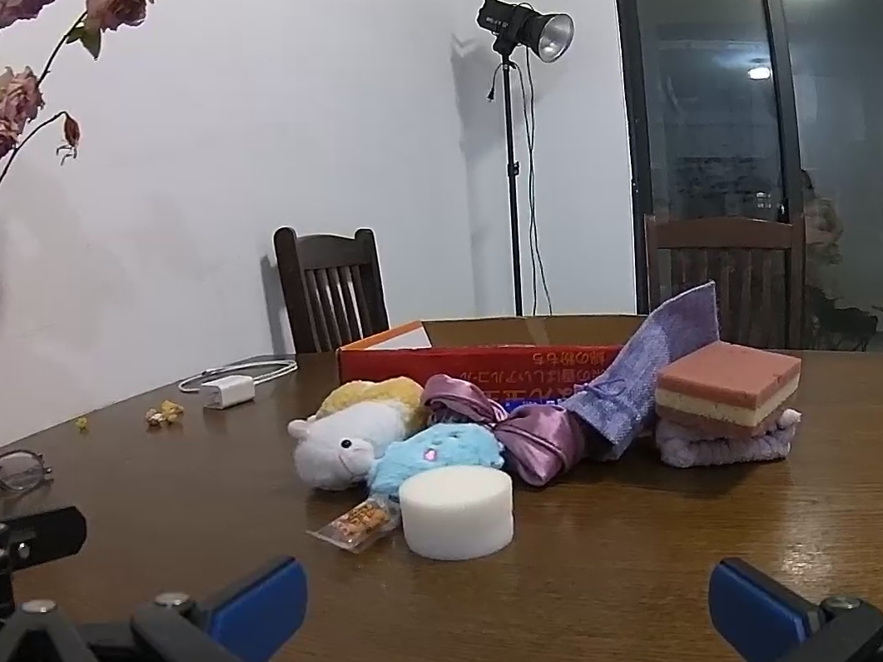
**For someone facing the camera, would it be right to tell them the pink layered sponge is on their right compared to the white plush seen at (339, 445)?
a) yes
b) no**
b

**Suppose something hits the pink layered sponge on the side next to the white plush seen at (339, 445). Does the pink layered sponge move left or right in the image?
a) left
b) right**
b

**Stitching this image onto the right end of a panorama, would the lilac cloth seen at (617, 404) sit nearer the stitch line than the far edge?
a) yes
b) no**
b

